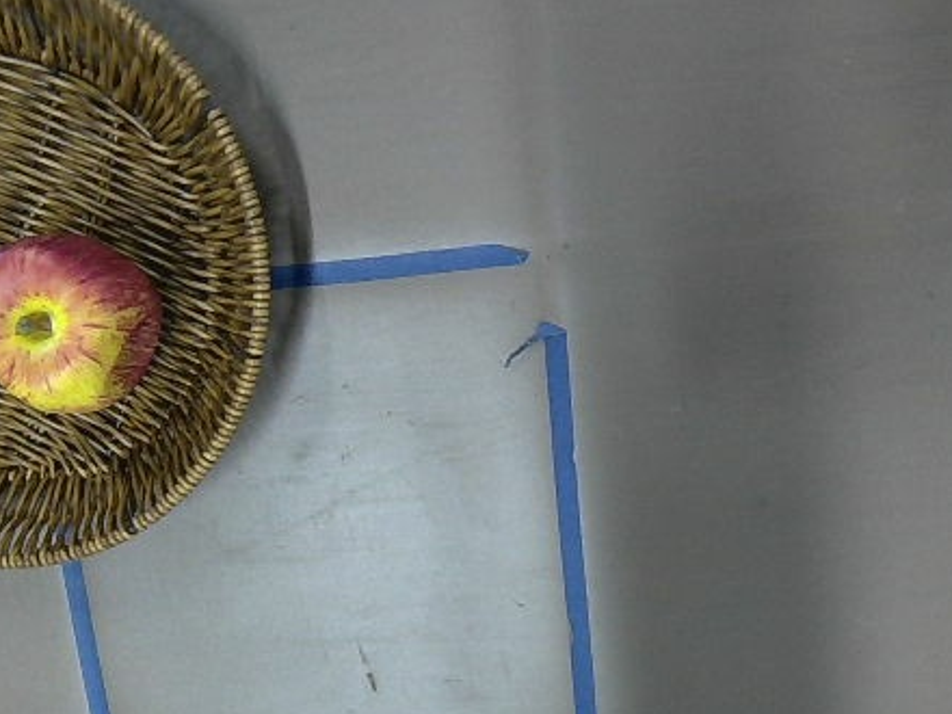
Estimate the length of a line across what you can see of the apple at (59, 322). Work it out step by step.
Real size: about 6.5 cm
Endpoints: (17, 394), (106, 246)
Size in pixels = sqrt((106 - 17)^2 + (394 - 246)^2) = 173 px
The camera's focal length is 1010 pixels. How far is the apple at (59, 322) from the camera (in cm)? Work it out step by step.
Distance = focal length * real size / size in pixels = 1010 * 6.5 / 173 = 37.9 cm
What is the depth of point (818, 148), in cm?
41.1
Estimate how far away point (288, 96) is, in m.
0.42
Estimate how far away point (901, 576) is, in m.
0.45
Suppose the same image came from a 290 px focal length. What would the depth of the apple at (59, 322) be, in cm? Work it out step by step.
Distance = focal length * real size / size in pixels = 290 * 6.5 / 173 = 10.9 cm
